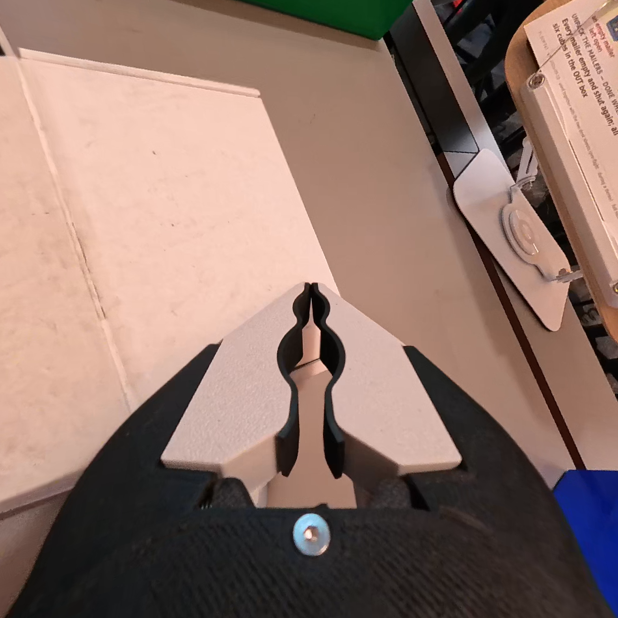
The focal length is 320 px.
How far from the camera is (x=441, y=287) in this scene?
0.30m

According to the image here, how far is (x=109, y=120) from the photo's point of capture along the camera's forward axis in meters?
0.13

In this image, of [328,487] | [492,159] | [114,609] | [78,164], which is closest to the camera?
[114,609]

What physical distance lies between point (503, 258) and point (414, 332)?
0.635ft

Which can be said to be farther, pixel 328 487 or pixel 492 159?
pixel 492 159

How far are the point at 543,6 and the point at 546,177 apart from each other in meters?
0.15

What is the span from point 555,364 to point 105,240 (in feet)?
1.49

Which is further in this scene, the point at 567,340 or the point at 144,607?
the point at 567,340

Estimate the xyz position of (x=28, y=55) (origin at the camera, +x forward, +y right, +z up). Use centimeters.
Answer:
(12.2, -10.6, 9.5)

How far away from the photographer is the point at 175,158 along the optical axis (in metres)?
0.14

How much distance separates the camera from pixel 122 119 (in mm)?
133

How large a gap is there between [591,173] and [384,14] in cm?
26.2

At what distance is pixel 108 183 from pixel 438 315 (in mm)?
261

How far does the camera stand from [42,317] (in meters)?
0.10

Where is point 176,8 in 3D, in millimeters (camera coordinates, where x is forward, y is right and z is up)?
(236, -96, 219)

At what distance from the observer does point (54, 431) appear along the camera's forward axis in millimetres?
99

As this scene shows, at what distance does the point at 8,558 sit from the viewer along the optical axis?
118mm

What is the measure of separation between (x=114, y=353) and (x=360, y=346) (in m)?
0.08

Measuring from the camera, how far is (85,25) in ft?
0.65

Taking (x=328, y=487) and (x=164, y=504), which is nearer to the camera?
(x=164, y=504)

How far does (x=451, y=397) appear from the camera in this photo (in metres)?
0.08

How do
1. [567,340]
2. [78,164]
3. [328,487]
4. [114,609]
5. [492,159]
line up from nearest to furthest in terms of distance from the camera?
[114,609]
[78,164]
[328,487]
[567,340]
[492,159]

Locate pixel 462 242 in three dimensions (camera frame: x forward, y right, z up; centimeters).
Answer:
(34.4, 16.7, 7.2)
